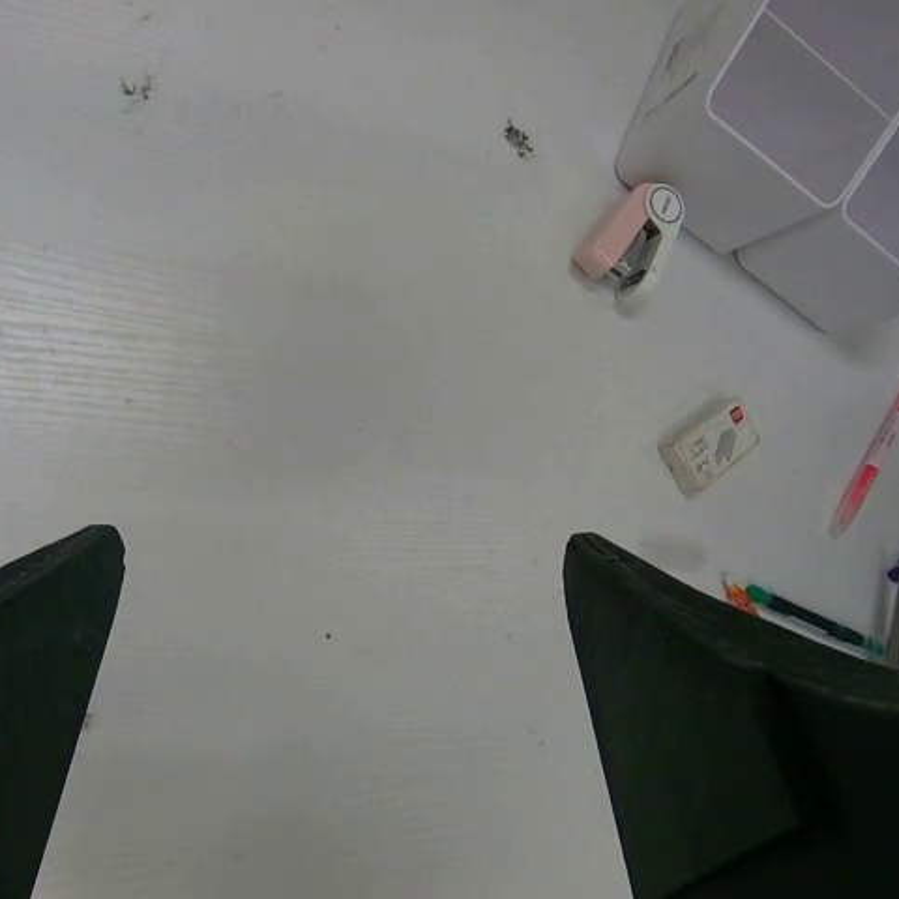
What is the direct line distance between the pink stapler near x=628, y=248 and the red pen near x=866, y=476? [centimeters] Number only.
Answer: 22.3
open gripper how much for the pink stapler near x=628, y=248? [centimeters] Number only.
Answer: 4.1
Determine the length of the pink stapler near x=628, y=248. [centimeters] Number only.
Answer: 5.9
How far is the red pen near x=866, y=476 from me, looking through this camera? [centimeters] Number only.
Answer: 45.3
